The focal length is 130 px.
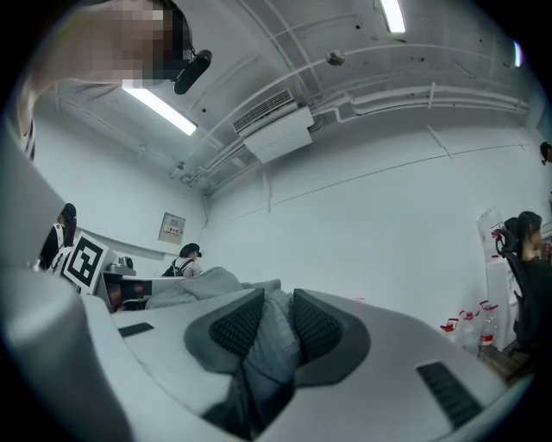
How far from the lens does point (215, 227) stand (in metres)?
2.54

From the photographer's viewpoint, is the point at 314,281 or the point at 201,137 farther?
the point at 201,137

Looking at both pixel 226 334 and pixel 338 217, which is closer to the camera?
pixel 226 334

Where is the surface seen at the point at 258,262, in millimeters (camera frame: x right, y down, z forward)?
(-264, 564, 1747)

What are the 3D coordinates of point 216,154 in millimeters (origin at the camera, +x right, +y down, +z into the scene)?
(-1187, -1319, 2217)

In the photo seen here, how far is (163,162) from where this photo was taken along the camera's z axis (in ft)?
6.75

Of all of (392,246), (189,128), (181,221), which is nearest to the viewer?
(392,246)

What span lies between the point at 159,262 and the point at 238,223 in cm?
170.1

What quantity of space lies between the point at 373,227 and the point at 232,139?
100.30 inches

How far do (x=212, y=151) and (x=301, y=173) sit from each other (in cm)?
174.4

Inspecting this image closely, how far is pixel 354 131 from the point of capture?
1.61 m

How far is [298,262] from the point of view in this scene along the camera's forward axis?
1.46 meters

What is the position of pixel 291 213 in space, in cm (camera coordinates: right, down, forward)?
(18.4, -11.4, 173.0)

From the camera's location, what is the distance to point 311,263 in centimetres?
138.1

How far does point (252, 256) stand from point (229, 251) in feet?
1.70

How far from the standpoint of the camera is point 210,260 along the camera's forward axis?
7.543 feet

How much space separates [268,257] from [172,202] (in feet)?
7.63

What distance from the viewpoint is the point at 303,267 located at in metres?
1.42

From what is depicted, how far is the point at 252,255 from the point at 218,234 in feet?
3.28

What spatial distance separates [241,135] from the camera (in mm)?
1652

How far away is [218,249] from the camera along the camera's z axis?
227.0cm

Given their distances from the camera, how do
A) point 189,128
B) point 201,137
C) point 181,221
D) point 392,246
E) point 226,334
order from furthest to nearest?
point 181,221, point 201,137, point 189,128, point 392,246, point 226,334

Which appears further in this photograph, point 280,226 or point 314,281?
point 280,226
